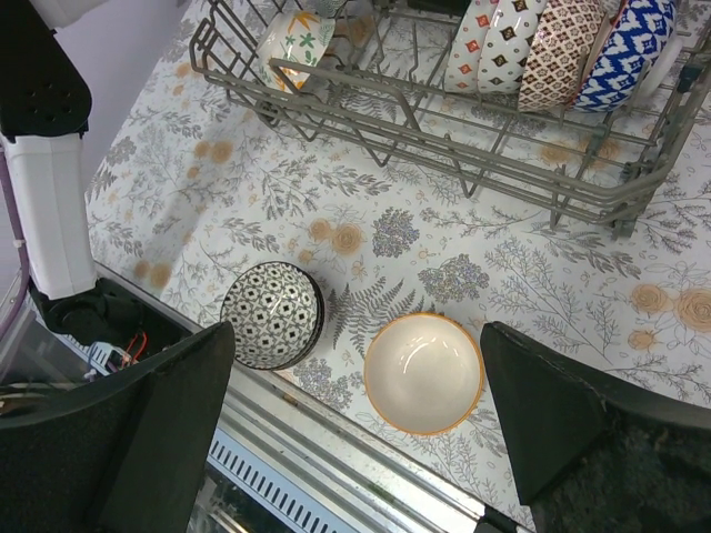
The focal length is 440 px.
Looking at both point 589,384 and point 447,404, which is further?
point 447,404

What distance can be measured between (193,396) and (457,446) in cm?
36.7

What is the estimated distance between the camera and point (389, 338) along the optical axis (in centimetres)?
43.1

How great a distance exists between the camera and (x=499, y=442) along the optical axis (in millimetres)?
411

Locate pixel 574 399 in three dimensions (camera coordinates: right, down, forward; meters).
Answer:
(0.042, 0.025, 0.084)

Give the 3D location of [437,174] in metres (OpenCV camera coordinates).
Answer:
(0.090, -0.113, 0.507)

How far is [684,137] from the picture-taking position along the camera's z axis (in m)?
0.274

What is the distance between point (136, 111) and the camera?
74.3 centimetres

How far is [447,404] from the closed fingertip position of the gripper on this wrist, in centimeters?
29.0

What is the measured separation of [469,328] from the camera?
17.66 inches

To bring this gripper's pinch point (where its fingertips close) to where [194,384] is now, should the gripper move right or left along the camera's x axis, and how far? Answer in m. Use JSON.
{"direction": "left", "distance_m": 0.043}

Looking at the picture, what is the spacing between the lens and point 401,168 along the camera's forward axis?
0.526 metres

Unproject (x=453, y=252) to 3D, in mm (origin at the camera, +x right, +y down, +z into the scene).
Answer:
(103, -21, 476)

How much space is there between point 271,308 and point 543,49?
0.350 meters

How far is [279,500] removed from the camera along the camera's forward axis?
472mm

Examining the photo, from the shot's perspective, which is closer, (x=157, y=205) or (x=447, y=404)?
(x=447, y=404)

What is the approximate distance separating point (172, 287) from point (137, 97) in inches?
16.66

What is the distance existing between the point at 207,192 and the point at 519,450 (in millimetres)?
603

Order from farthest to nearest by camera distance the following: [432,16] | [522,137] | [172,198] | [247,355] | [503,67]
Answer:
[172,198] → [432,16] → [522,137] → [247,355] → [503,67]

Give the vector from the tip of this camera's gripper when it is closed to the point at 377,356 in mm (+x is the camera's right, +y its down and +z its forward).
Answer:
(18, 66, 281)

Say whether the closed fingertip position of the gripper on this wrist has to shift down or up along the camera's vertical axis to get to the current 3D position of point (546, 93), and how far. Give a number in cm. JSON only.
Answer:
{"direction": "up", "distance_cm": 17.6}

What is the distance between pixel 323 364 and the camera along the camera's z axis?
0.496 m

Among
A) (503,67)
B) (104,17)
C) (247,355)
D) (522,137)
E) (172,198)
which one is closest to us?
(503,67)

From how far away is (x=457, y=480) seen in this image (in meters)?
0.416

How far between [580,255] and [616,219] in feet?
0.167

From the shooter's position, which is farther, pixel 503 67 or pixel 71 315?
pixel 71 315

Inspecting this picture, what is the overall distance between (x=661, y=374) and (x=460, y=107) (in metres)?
0.351
